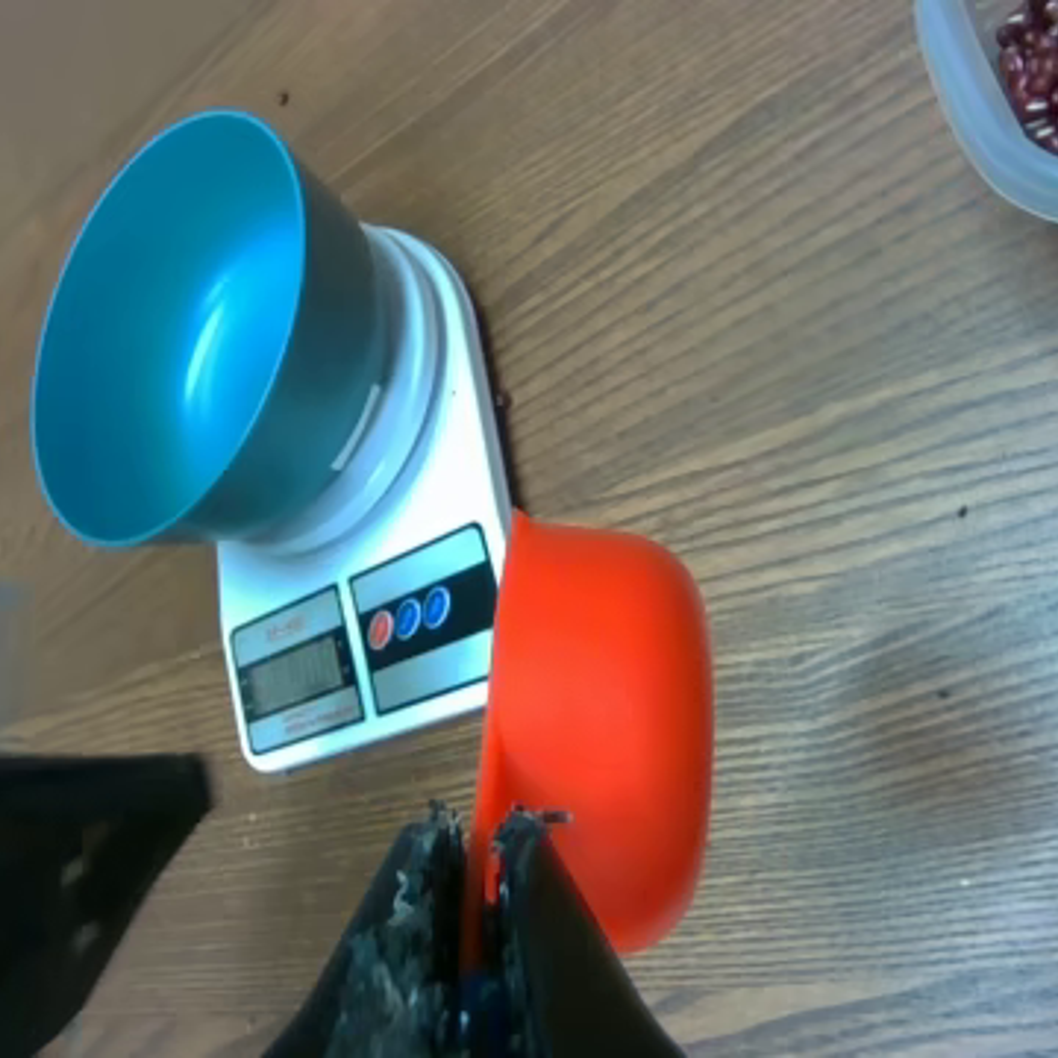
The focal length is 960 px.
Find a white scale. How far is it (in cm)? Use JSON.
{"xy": [360, 598], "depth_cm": 37.3}
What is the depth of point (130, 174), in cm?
38.0
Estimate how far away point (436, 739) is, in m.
0.364
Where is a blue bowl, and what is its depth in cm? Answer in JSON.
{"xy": [207, 368], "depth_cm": 42.7}
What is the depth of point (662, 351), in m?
0.339
